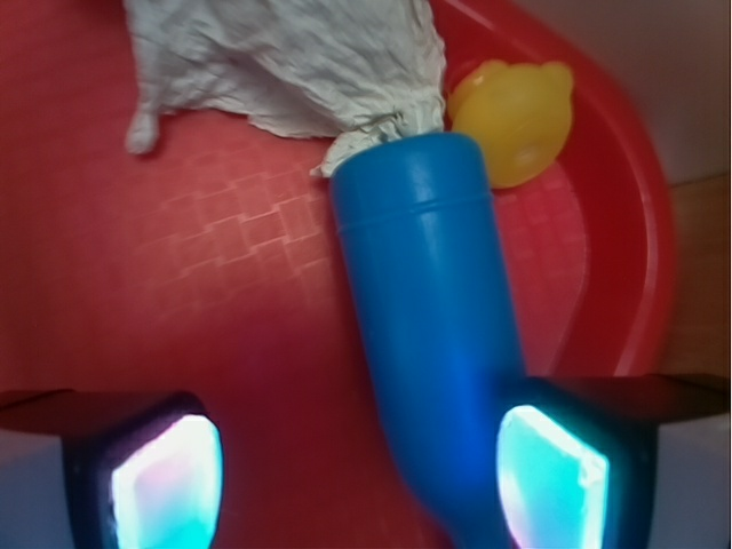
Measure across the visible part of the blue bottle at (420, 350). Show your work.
True span ≈ 3.0 cm
Edges: (368, 361), (516, 330)
Apparent span = sqrt((516 - 368)^2 + (361 - 330)^2) = 151 px
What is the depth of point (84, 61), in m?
0.084
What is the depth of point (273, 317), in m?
0.092
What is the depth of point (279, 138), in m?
0.093
